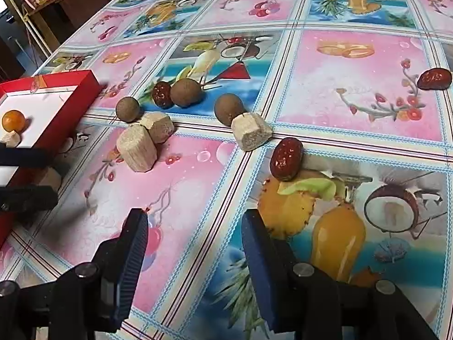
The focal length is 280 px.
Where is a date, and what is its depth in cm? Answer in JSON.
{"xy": [286, 157], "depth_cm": 15.2}
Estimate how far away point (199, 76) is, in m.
0.260
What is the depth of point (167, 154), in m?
0.206
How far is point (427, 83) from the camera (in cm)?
15.1
